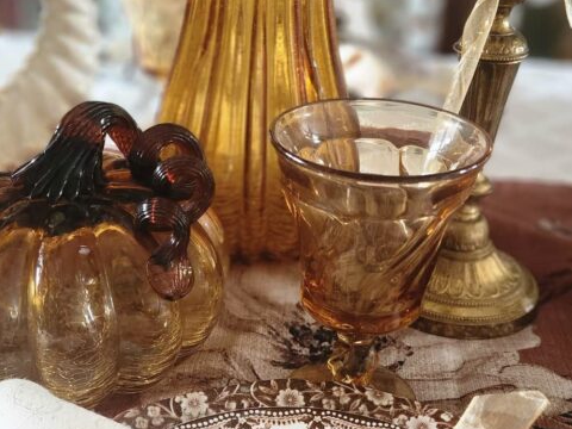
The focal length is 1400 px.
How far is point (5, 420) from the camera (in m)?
0.554
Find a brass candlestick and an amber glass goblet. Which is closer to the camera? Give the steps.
Brass candlestick: pixel (468, 243), depth ≈ 72.8 cm
Amber glass goblet: pixel (372, 216), depth ≈ 60.1 cm
Compare the depths: 60.1 < 72.8
Closer to the camera: amber glass goblet
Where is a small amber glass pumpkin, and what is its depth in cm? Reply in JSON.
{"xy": [72, 262], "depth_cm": 61.2}
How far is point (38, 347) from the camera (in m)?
0.617
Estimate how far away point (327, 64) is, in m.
0.736
